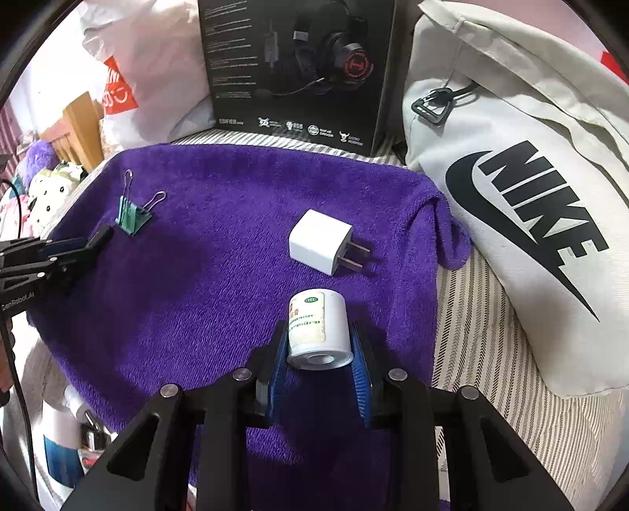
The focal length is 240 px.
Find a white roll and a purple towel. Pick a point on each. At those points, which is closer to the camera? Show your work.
White roll: pixel (319, 344), depth ≈ 9.6 cm
Purple towel: pixel (175, 302), depth ≈ 13.2 cm
Comparison: 9.6 < 13.2
Answer: white roll
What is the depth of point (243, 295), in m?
0.14
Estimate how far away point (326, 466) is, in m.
0.09
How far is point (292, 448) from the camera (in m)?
0.09
